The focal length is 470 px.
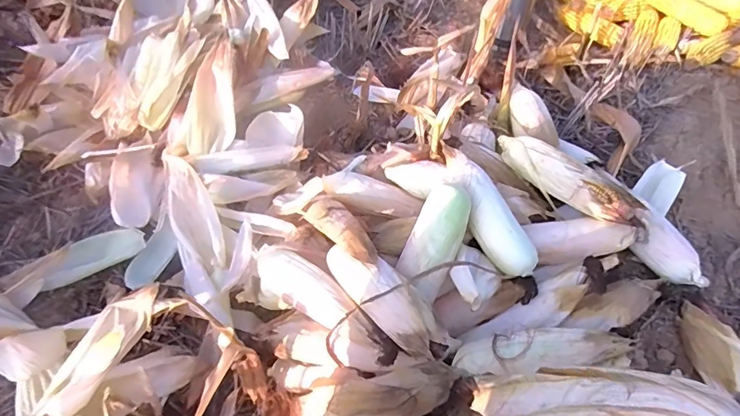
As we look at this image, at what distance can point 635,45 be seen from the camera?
1.045m

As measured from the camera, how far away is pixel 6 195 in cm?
98.0

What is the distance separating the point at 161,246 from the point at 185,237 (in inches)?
2.83

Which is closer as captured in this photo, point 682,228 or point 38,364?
point 38,364

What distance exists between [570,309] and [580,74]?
655 millimetres

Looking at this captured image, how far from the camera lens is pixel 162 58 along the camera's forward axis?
908mm

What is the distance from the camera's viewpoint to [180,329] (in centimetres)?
76.6

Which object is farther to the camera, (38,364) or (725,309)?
(725,309)

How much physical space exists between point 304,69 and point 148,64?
305mm

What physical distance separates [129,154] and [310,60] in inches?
17.32

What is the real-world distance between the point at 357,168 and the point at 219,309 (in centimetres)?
33.8

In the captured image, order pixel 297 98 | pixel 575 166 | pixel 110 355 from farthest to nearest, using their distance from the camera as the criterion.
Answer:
pixel 297 98
pixel 575 166
pixel 110 355

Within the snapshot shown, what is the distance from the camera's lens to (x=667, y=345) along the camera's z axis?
0.696 meters

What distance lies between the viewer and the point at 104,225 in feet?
2.916

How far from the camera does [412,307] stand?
0.553 metres

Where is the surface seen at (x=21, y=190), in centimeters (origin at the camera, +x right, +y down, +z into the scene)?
(-73.2, -3.7, 99.0)

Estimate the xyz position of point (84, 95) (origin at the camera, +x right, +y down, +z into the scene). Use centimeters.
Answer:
(-58.3, -23.1, 96.0)

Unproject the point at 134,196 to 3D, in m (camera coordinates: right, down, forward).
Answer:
(-0.442, -0.022, 0.880)

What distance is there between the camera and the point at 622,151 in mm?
833

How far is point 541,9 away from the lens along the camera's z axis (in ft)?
4.065

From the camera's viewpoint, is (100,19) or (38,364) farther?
(100,19)

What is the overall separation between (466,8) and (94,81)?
944mm

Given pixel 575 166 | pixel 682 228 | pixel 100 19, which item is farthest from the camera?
pixel 100 19
